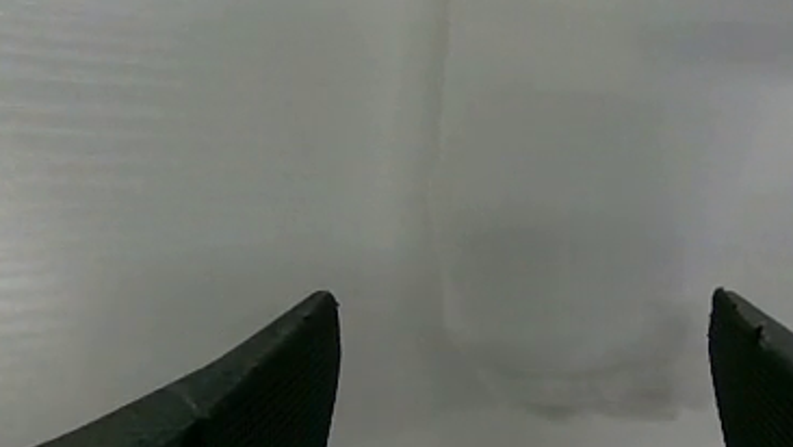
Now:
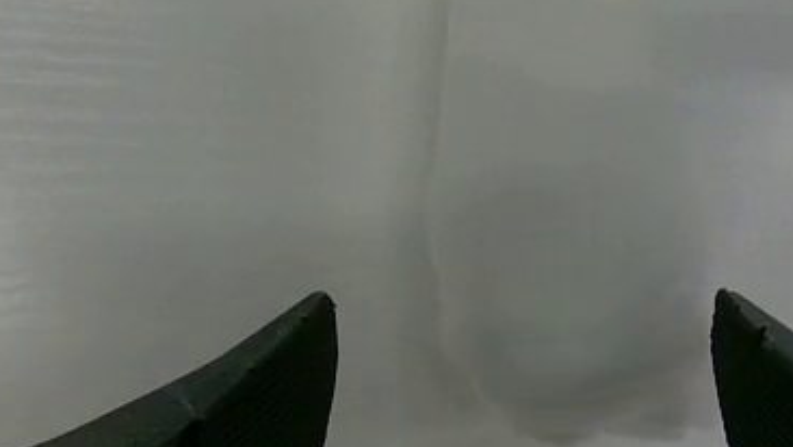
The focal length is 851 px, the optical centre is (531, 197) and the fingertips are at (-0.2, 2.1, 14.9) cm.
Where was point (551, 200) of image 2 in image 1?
[548, 197]
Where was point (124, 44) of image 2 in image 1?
[151, 47]
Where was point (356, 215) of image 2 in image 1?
[365, 216]
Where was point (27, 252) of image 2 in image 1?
[57, 247]
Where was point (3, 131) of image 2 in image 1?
[41, 125]
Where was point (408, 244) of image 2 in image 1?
[414, 244]
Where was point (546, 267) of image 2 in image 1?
[545, 261]
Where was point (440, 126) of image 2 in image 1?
[444, 129]
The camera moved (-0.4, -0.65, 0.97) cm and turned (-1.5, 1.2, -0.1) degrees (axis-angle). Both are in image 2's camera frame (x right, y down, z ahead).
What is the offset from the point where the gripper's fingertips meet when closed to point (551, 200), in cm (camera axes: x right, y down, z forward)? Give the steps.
Same point in image 1: (548, 197)
Lens distortion: small
Without the rotation = (548, 197) rotated by (1.5, -1.2, 0.1) degrees = (530, 175)
Parallax in y = 175 - 200 = -25 px
Pixels from centre = 175 - 197 = -22 px
Depth = (focal length × move down - pixels from centre × move ahead) / parallax = (851 × (-0.65) - (-22) × 0.97) / (-25) = (-553.15 - (-21.34)) / (-25) = -531.81 / (-25) = 21.3 cm
Right of the camera = (x - centre x) × depth / focal length = (551 - 531) × 21.3 / 851 = 0.5 cm
Down from the camera = (y - centre y) × depth / focal length = (200 - 197) × 21.3 / 851 = 0.1 cm
From the fingertips = (right, down, depth) - fingertips = (0.5, 0.1, 21.3) - (-0.2, 2.1, 14.9) = (0.7, -2.0, 6.4) cm
If I closed now, would that point be between the fingertips? no
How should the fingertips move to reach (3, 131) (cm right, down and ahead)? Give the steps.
Same point in image 1: (41, 125)
Lens distortion: small
Without the rotation = (41, 125) rotated by (1.5, -1.2, 0.1) degrees = (16, 101)
Parallax in y = 101 - 131 = -30 px
Pixels from centre = 101 - 197 = -96 px
Depth = (focal length × move down - pixels from centre × move ahead) / parallax = (851 × (-0.65) - (-96) × 0.97) / (-30) = (-553.15 - (-93.12)) / (-30) = -460.03 / (-30) = 15.3 cm
Right of the camera = (x - centre x) × depth / focal length = (3 - 531) × 15.3 / 851 = -9.5 cm
Down from the camera = (y - centre y) × depth / focal length = (131 - 197) × 15.3 / 851 = -1.2 cm
From the fingertips = (right, down, depth) - fingertips = (-9.5, -1.2, 15.3) - (-0.2, 2.1, 14.9) = (-9.3, -3.3, 0.4) cm
If I closed now, would that point be between the fingertips? no
